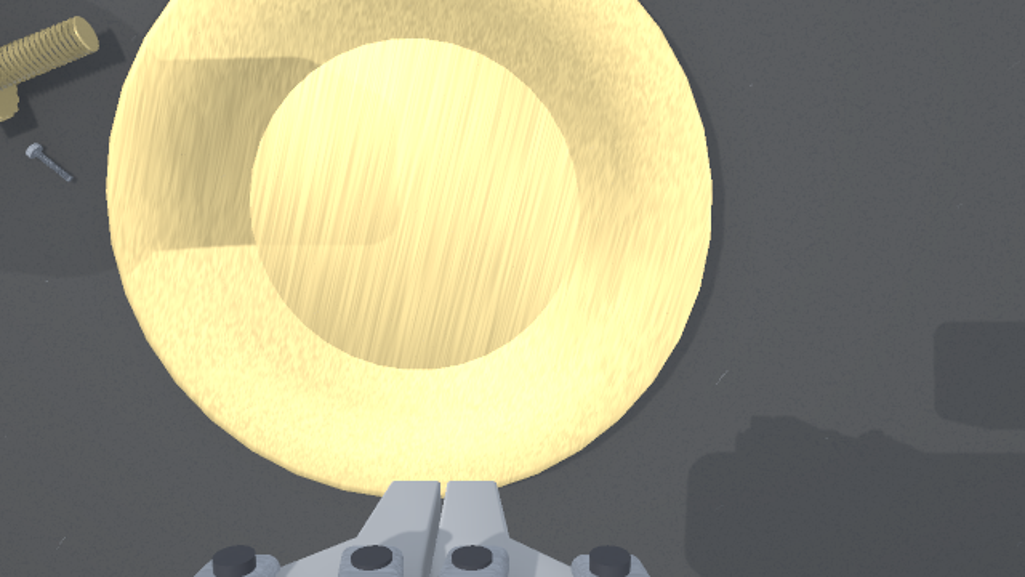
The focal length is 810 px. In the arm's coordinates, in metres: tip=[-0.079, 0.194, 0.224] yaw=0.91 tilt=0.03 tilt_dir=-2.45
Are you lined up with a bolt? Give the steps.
Bolt: pixel (42, 56)
Spot straight below the gripper: (507, 264)
Offset right in the picture: about -0.195 m
Offset up in the picture: about 0.091 m
Picture right, in the arm's axes = (cos(yaw), sin(yaw)) = (cos(0.91), sin(0.91)) = (0.614, 0.790)
Picture up, in the arm's axes = (-sin(yaw), cos(yaw)) = (-0.790, 0.614)
Move = offset right * picture right + offset up * picture up = -0.195 * (0.614, 0.790) + 0.091 * (-0.790, 0.614) = (-0.192, -0.098) m
Target = tip + move = (-0.079, 0.194) + (-0.192, -0.098) = (-0.271, 0.096) m
Length of the move = sqrt((-0.192)^2 + (-0.098)^2) = 0.216 m
Lined up (within 0.02 m)? 0.216 >= 0.02, so no
